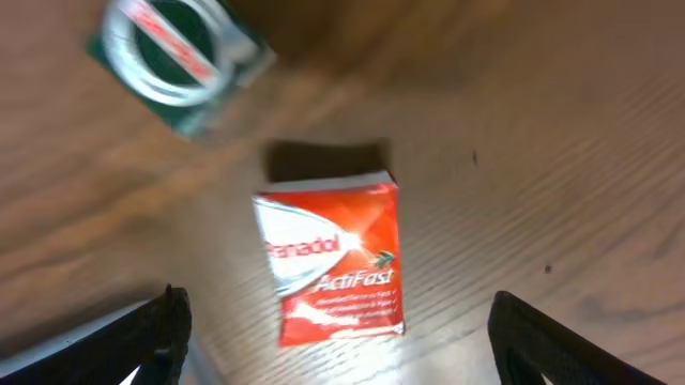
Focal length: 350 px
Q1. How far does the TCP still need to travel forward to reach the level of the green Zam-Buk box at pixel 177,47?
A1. 0.103 m.

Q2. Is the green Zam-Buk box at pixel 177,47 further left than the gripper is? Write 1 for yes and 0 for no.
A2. 1

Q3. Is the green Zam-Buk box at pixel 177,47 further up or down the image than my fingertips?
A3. Up.

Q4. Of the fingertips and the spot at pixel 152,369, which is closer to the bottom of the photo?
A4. The spot at pixel 152,369.

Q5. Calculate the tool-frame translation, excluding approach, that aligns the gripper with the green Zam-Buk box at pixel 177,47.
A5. 0.077 m left, 0.065 m up.

